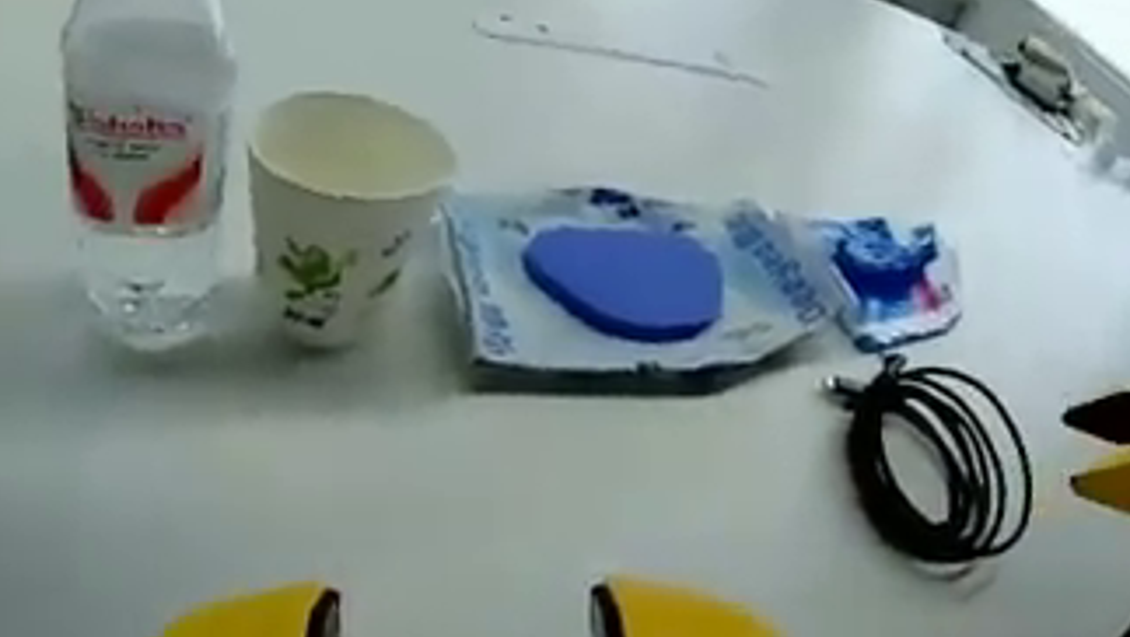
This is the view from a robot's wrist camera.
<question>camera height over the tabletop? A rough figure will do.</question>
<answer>About 22 cm.</answer>
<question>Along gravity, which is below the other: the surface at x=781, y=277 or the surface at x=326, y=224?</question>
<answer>The surface at x=781, y=277.</answer>
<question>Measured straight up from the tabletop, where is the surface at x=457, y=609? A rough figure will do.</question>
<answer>About 0 cm.</answer>
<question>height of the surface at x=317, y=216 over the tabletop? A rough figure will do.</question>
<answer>About 7 cm.</answer>
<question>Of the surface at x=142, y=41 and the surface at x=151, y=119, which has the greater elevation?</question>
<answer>The surface at x=142, y=41.</answer>
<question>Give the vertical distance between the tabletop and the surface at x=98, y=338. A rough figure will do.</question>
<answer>About 0 cm.</answer>
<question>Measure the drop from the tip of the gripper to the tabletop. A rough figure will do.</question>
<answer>About 10 cm.</answer>
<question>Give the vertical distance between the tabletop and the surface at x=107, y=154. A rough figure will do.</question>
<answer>About 9 cm.</answer>
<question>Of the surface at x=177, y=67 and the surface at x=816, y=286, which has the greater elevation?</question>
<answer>The surface at x=177, y=67.</answer>
